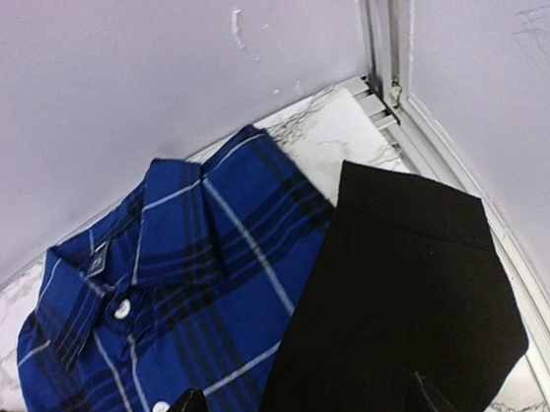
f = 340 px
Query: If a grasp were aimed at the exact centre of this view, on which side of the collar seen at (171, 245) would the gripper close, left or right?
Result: right
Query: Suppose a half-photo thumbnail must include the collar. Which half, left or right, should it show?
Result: left
